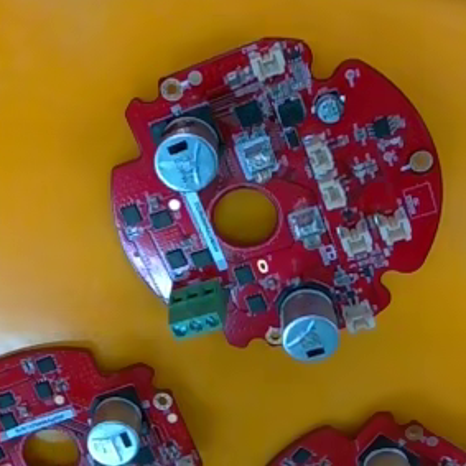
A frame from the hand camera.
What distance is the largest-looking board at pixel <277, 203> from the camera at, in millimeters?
181 mm.

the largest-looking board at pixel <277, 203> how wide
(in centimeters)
9 cm.

